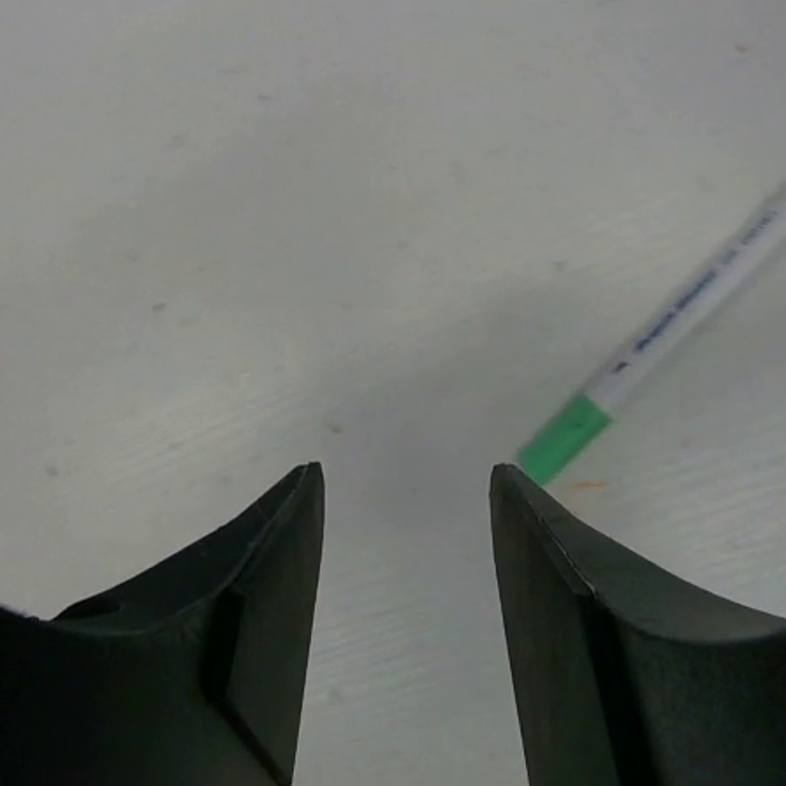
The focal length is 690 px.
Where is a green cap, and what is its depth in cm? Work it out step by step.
Pixel: (560, 442)
Edges: (547, 423), (578, 454)
Size in pixels = √((578 - 547)² + (454 - 423)²) = 44 px
Actual size ≈ 1.4 cm
Depth = focal length · actual size / size in pixels = 690 · 1.4 / 44 = 22.0 cm
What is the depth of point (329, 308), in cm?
23.7
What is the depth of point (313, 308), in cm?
23.8
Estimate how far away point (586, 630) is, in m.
0.073
